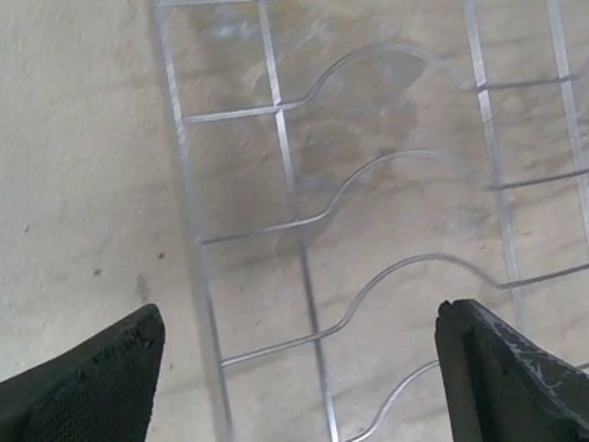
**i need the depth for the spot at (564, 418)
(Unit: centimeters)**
Roughly 8.0 centimeters from the viewpoint.

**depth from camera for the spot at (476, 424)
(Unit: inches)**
It's about 4.9 inches away.

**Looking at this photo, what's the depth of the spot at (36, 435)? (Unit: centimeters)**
I'd estimate 9.0 centimeters.

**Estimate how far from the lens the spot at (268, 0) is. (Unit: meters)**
Depth: 0.263 meters.

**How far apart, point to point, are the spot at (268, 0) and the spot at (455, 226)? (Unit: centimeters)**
Best guess: 12.8 centimeters.

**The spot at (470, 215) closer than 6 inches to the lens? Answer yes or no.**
No

